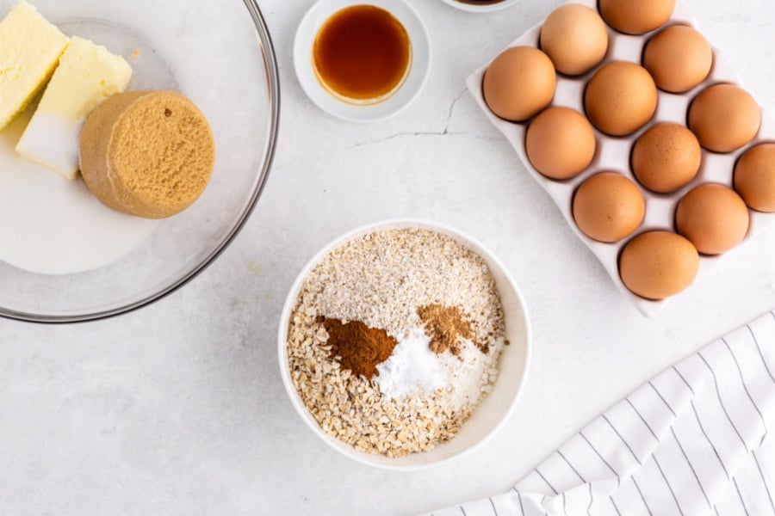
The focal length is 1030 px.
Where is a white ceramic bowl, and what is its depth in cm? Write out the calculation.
Location: (487, 406)
Edge pixels: (279, 339), (527, 371)
Span in the image = √((527 - 279)² + (371 - 339)²) = 250 px
Physical span ≈ 15.3 cm
Depth = focal length · physical span / span in the image = 1030 · 15.3 / 250 = 63.0 cm
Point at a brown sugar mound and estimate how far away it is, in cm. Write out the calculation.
Location: (147, 153)
Edge pixels: (80, 148), (214, 158)
Span in the image = √((214 - 80)² + (158 - 148)²) = 134 px
Physical span ≈ 7.6 cm
Depth = focal length · physical span / span in the image = 1030 · 7.6 / 134 = 58.4 cm
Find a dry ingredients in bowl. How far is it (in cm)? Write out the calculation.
Location: (396, 340)
Edge pixels: (346, 442), (446, 237)
Span in the image = √((446 - 346)² + (442 - 237)²) = 228 px
Physical span ≈ 13.7 cm
Depth = focal length · physical span / span in the image = 1030 · 13.7 / 228 = 61.9 cm
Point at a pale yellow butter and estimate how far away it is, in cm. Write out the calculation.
Location: (71, 104)
Edge pixels: (39, 162), (104, 47)
Span in the image = √((104 - 39)² + (162 - 47)²) = 132 px
Physical span ≈ 7.6 cm
Depth = focal length · physical span / span in the image = 1030 · 7.6 / 132 = 59.3 cm
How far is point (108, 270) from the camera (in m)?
0.62
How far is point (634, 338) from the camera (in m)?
0.69
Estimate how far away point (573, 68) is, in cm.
64.0
